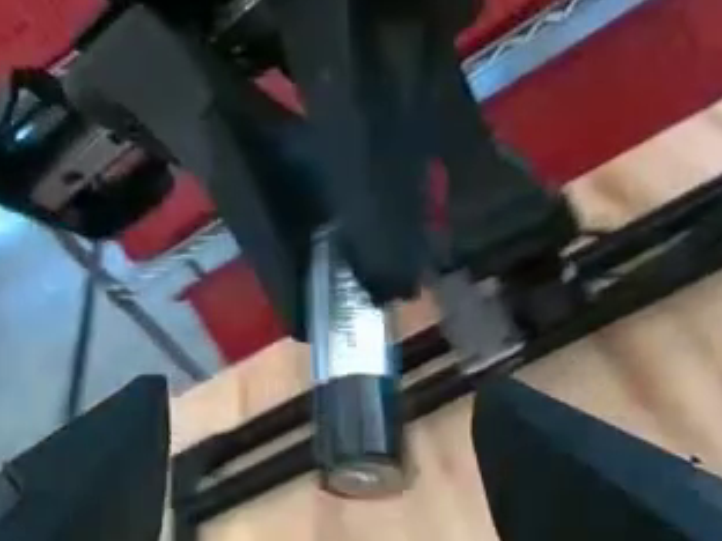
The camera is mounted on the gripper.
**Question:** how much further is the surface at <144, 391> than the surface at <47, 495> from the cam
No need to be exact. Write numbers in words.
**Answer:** thirty-one millimetres

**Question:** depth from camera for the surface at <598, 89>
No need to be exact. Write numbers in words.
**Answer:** one thousand fifty-nine millimetres

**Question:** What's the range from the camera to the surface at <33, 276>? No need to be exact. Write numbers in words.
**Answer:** three thousand thirty-three millimetres

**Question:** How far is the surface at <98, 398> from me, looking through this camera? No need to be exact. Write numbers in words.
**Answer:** two thousand one hundred thirty-eight millimetres

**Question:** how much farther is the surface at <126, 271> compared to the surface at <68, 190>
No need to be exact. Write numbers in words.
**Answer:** nine hundred five millimetres

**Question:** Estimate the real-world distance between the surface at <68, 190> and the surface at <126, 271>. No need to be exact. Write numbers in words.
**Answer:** nine hundred forty-six millimetres

